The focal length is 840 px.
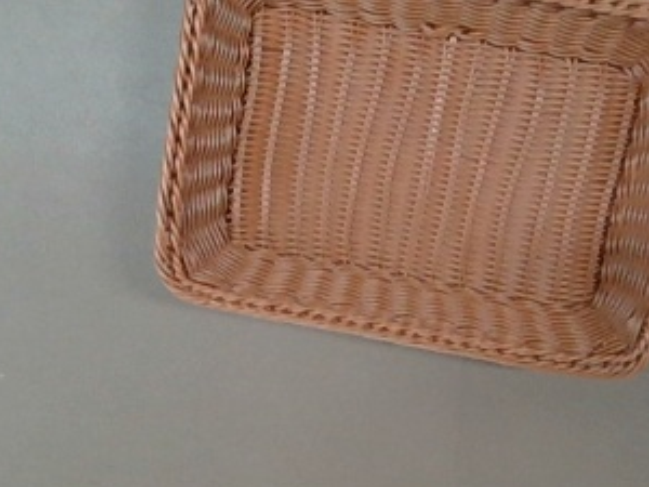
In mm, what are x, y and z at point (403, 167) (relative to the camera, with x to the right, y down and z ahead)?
(57, -54, 605)

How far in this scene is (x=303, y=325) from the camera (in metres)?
0.62

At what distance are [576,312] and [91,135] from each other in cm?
37.4

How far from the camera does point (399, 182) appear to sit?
606 millimetres

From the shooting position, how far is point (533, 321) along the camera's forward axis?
59.1cm

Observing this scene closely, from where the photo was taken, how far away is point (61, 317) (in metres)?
0.64

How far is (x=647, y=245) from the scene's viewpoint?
55.2 centimetres

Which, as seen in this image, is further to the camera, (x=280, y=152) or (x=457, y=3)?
(x=280, y=152)

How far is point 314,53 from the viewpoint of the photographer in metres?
0.60

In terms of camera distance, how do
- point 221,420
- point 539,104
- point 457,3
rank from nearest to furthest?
point 457,3 < point 539,104 < point 221,420

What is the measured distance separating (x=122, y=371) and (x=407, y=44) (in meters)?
0.32

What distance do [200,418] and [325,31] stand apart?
0.984 feet

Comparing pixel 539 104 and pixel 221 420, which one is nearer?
pixel 539 104

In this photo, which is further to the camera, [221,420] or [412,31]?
[221,420]

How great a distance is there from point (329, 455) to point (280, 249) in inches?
6.34

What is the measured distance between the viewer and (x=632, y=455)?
0.62m

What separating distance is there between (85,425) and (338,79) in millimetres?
322

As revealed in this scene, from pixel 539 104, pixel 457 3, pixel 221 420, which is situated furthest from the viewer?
pixel 221 420

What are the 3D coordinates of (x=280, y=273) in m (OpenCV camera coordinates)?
(-0.031, 0.022, 0.599)

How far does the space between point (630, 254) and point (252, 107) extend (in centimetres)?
28.5

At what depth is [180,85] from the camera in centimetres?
54.7

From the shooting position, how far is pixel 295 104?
0.61 m

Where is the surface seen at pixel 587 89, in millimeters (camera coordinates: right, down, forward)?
(186, -108, 590)
